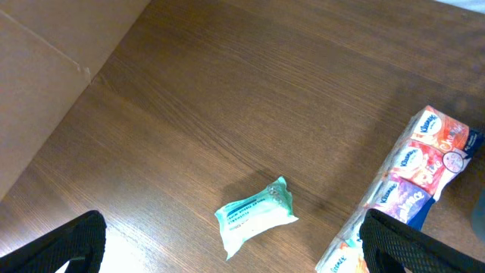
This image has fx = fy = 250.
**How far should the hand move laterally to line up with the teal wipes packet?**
right: 0.7 centimeters

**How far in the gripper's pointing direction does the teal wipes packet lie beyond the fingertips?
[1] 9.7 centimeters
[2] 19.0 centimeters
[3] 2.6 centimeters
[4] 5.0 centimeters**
2

